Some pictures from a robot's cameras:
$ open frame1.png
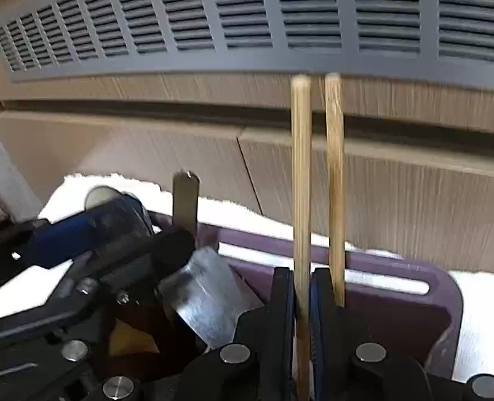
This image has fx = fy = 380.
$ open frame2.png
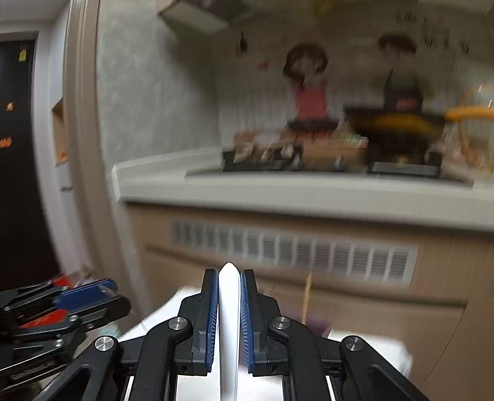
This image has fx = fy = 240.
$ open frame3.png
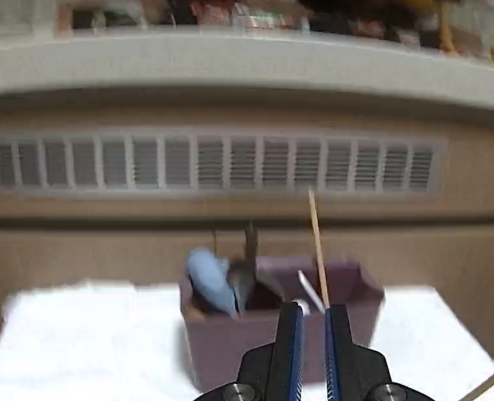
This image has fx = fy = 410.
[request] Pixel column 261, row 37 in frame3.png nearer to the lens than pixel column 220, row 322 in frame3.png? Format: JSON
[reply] {"estimate": false}
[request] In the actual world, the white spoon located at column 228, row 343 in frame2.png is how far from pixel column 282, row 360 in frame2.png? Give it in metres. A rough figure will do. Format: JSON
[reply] {"estimate_m": 0.04}
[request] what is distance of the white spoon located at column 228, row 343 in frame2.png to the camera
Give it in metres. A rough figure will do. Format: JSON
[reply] {"estimate_m": 0.10}
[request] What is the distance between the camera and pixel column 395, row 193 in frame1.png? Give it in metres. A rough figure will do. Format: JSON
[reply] {"estimate_m": 0.22}
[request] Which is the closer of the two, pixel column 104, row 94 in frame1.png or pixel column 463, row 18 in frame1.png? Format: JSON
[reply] {"estimate": "pixel column 463, row 18 in frame1.png"}
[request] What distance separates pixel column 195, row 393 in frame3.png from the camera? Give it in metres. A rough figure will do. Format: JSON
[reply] {"estimate_m": 0.38}
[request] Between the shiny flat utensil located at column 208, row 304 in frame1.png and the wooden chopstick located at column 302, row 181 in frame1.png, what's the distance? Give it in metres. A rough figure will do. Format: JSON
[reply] {"estimate_m": 0.07}
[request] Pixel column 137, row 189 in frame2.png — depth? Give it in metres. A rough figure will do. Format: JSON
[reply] {"estimate_m": 0.63}
